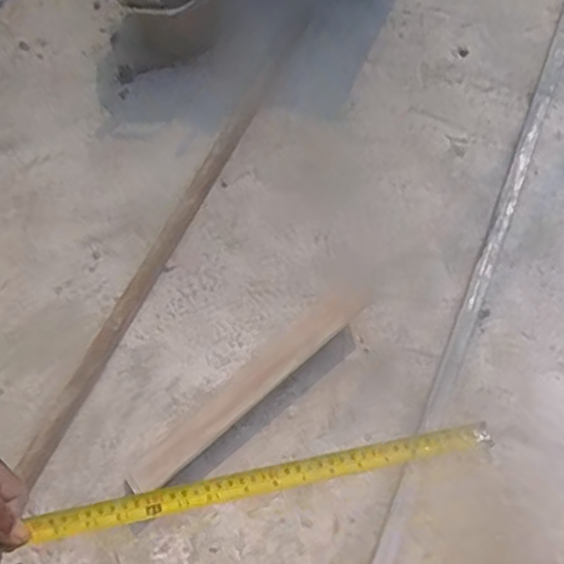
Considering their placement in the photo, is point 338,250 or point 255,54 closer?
point 338,250

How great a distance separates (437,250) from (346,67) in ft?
1.747

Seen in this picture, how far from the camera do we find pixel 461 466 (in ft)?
3.963

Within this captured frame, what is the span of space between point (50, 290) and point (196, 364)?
14.10 inches

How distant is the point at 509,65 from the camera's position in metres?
1.600

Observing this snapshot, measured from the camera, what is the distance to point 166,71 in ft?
5.069

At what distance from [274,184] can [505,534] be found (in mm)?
859

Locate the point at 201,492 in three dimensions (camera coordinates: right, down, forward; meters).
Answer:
(-0.068, 0.179, 0.540)

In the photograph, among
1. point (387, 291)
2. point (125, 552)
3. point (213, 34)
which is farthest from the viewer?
point (213, 34)

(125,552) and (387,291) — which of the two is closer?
(125,552)

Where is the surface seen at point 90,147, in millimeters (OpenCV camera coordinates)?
(-449, -315, 1515)

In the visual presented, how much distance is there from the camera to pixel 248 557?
1.149 metres

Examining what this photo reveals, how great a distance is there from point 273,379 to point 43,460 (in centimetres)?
46.8

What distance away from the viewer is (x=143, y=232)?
1.403 metres

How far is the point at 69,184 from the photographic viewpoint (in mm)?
1484

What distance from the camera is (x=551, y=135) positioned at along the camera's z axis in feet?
4.936

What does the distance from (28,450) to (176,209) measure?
57.9 cm

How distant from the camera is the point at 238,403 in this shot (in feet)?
3.913

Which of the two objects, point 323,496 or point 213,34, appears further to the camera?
point 213,34

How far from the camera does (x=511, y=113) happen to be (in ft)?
5.057

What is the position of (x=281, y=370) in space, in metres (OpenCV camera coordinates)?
(-0.001, 0.167, 1.214)

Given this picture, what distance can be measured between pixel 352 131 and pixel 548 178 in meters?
0.457

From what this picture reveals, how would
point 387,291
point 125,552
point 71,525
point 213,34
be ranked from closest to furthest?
point 71,525
point 125,552
point 387,291
point 213,34
